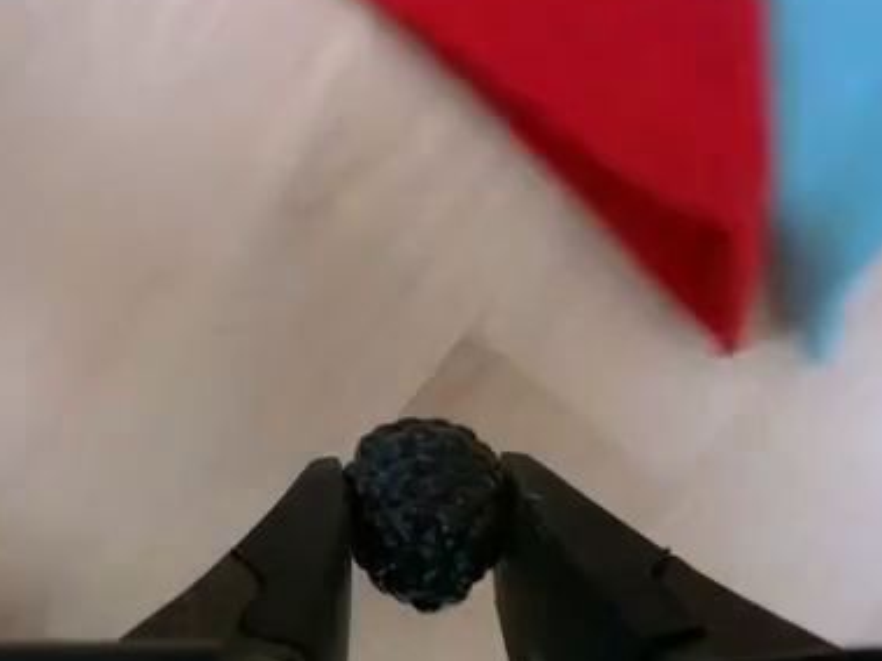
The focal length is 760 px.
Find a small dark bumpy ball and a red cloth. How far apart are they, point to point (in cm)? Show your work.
Small dark bumpy ball: pixel (429, 487), depth ≈ 9.3 cm
Red cloth: pixel (594, 24), depth ≈ 10.9 cm
Gap across the image ≈ 7.0 cm
Depth gap = 10.9 - 9.3 = 1.6 cm
Straight-line distance = √(gap across the image² + depth gap²) = √(7.0² + 1.6²) = 7.2 cm
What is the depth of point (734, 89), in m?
0.111
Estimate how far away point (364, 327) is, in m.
0.125
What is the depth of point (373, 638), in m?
0.137
